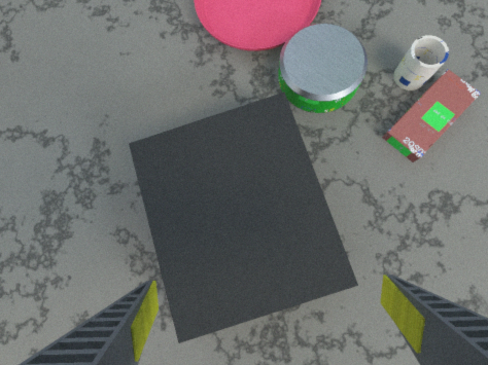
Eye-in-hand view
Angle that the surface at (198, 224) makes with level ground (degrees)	0 deg
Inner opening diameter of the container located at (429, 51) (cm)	2.8 centimeters
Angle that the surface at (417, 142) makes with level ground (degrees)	0 deg
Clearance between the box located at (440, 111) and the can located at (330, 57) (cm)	4.9 centimeters
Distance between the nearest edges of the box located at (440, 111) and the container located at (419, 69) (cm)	0.7 centimeters
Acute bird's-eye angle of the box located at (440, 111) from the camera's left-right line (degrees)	45 deg
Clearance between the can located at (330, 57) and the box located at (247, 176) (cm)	2.0 centimeters
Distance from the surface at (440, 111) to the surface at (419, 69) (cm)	4.6 centimeters
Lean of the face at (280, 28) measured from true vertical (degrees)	90 deg
